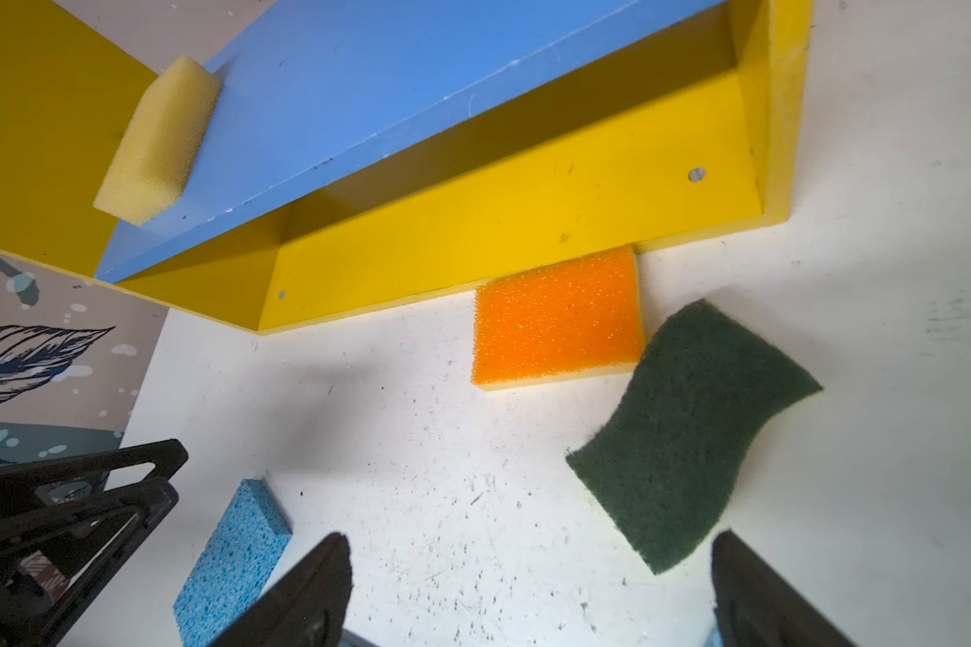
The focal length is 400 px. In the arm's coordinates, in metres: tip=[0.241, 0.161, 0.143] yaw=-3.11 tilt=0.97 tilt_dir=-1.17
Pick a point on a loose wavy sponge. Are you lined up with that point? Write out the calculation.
Loose wavy sponge: at (690, 431)
Spot straight below the gripper: (645, 535)
Gap right in the image: about 0.026 m
Gap up in the image: about 0.043 m
Image right, in the arm's axes = (cos(yaw), sin(yaw)) = (cos(-3.11), sin(-3.11)) = (-1.000, -0.032)
Image up, in the arm's axes = (-sin(yaw), cos(yaw)) = (0.032, -1.000)
Move = gap right * image right + gap up * image up = 0.026 * (-1.000, -0.032) + 0.043 * (0.032, -1.000) = (-0.025, -0.044) m
Target = tip + move = (0.241, 0.161) + (-0.025, -0.044) = (0.216, 0.117) m
Distance to move = sqrt((-0.025)^2 + (-0.044)^2) = 0.051 m
Lined up (within 0.02 m)? 0.051 >= 0.02, so no
